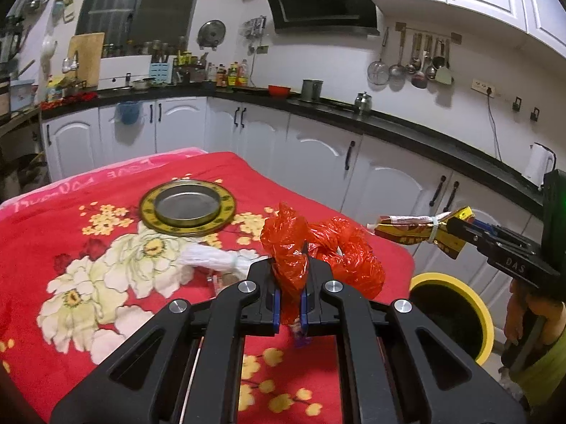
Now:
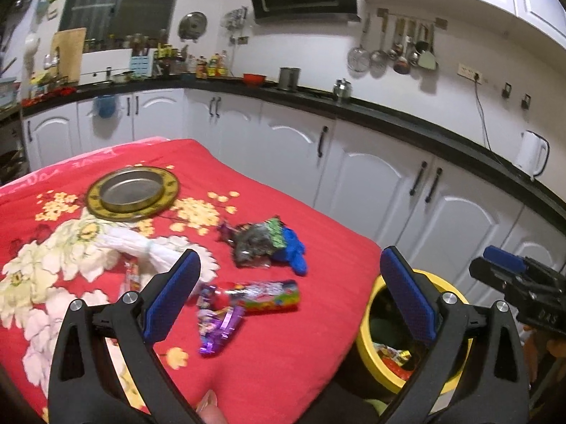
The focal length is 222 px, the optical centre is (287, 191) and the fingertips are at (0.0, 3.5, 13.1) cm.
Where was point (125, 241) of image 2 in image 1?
[209, 258]
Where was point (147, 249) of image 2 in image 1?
[233, 264]
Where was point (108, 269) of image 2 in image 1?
[183, 284]
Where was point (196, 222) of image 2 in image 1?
[260, 235]
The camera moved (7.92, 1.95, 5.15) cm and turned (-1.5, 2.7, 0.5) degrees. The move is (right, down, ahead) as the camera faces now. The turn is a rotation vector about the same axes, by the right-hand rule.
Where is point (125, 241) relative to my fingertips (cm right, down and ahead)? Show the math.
In image 1: (209, 258)
Lens distortion: too large to triangulate
Depth ≈ 19.9 cm
Right of the camera ≈ -18.6 cm
Down from the camera ≈ 5.7 cm
Offset = (right, down, depth) - fingertips = (-18.6, 5.7, 19.9) - (0.0, 3.5, 13.1) = (-18.6, 2.2, 6.8) cm
Between the fingers? no
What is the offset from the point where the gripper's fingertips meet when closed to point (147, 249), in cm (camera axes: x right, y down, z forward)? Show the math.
In image 1: (233, 264)
Lens distortion: too large to triangulate
Depth ≈ 20.2 cm
Right of the camera ≈ -15.4 cm
Down from the camera ≈ 6.3 cm
Offset = (right, down, depth) - fingertips = (-15.4, 6.3, 20.2) - (0.0, 3.5, 13.1) = (-15.4, 2.8, 7.1) cm
Between the fingers? no
